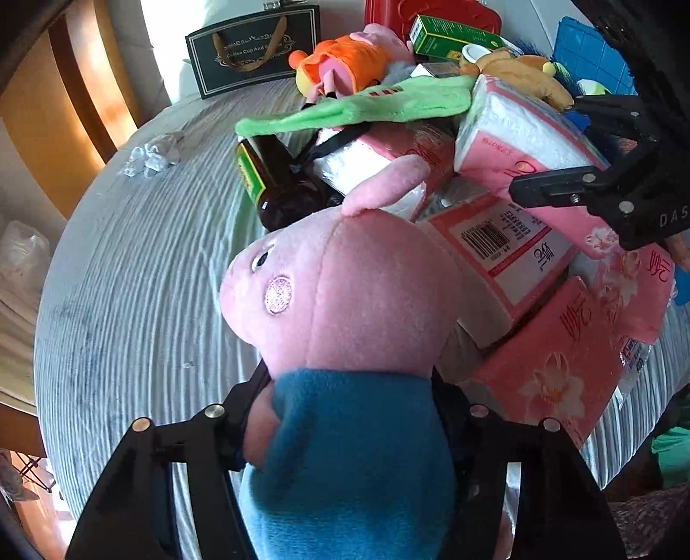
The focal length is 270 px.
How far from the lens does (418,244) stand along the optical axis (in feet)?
0.279

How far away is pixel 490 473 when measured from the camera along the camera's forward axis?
0.158 feet

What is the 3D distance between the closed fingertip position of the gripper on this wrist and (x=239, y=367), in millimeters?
76

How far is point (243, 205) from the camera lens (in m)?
0.228

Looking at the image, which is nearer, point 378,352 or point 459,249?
point 378,352

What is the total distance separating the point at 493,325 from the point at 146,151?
45.0 centimetres

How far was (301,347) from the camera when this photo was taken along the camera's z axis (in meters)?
0.081

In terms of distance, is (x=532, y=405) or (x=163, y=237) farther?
(x=163, y=237)

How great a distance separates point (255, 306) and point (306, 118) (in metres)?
0.116

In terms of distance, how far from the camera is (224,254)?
202 mm

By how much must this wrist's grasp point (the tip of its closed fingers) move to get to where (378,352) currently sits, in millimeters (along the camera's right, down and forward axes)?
(11, -16, -52)

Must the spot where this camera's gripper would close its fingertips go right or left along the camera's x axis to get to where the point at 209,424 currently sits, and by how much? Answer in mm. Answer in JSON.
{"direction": "left", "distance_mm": 42}

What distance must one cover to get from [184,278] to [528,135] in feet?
0.829

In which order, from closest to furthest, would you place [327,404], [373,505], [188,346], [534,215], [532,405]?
[373,505]
[327,404]
[532,405]
[534,215]
[188,346]

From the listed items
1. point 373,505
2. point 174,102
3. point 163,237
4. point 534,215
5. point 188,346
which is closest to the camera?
point 373,505

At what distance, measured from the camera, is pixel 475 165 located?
0.356 ft

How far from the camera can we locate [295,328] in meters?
0.082

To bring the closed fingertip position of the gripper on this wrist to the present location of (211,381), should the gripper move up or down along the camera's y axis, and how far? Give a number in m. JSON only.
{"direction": "down", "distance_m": 0.026}

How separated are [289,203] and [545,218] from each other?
0.168 m

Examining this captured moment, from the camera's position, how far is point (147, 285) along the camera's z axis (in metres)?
0.191

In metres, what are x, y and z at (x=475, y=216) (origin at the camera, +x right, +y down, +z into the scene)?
(0.085, -0.048, 0.151)

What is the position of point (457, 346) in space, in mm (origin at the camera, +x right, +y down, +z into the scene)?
(75, 36, 161)

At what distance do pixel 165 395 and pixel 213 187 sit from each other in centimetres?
21.2

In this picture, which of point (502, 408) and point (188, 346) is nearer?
point (502, 408)

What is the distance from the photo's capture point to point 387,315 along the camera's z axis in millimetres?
78

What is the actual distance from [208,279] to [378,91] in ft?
0.662

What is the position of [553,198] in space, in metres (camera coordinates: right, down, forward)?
(0.101, -0.045, 0.092)
